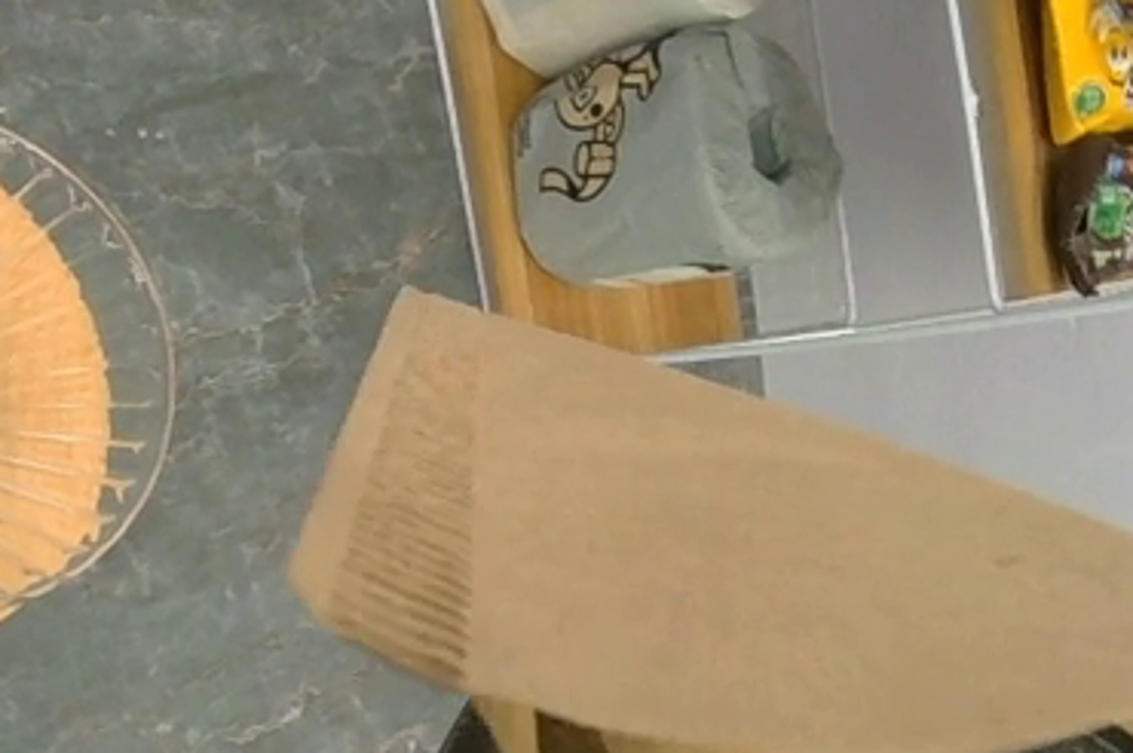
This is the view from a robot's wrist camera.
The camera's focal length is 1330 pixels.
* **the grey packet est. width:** 4.0 inches
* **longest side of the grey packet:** 5.7 inches
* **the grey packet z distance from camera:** 21.9 inches
